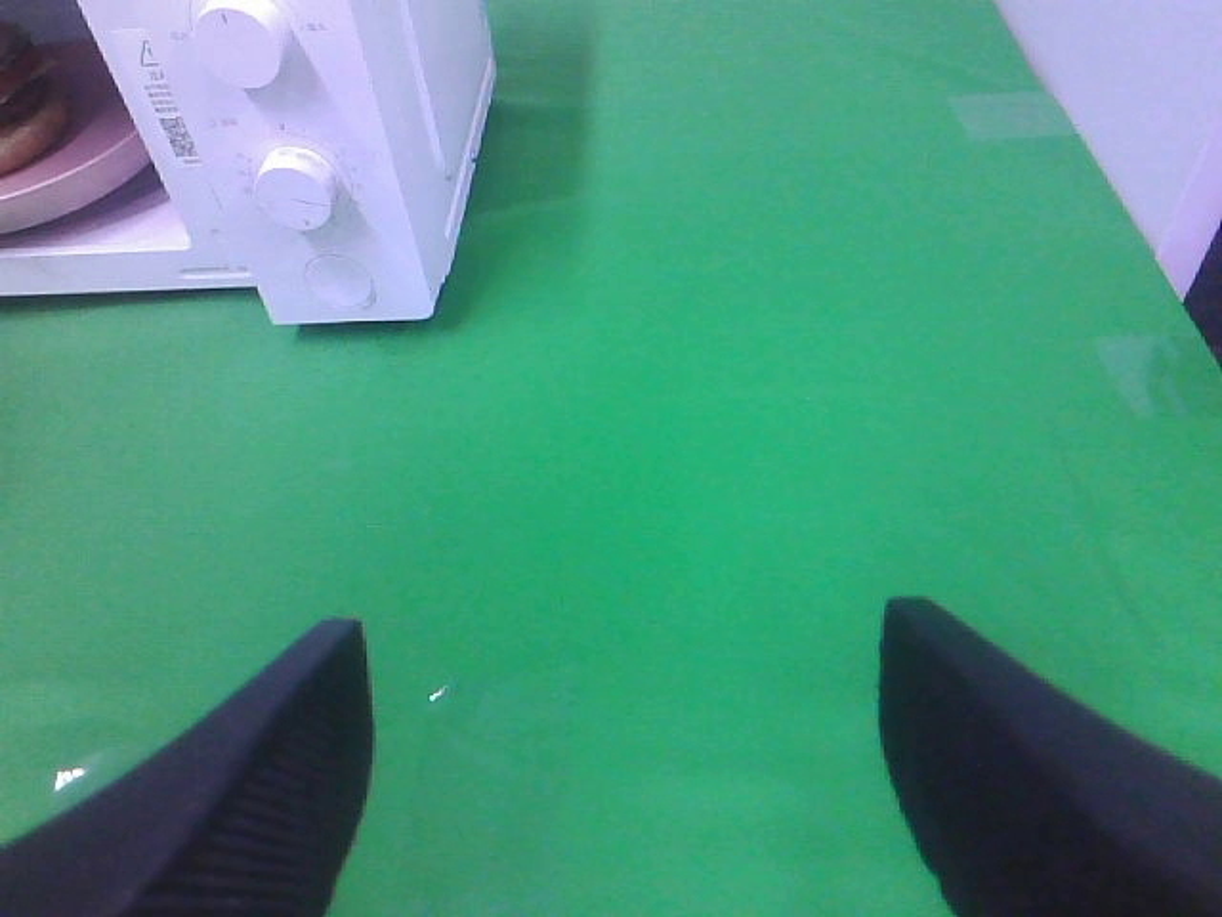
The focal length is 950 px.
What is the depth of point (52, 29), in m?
0.64
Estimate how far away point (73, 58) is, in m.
0.63
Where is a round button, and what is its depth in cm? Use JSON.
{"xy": [337, 277], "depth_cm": 50.3}
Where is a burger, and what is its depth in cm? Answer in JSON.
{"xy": [31, 100], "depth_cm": 57.4}
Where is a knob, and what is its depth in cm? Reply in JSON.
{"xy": [239, 37], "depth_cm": 39.4}
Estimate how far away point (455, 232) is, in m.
0.56
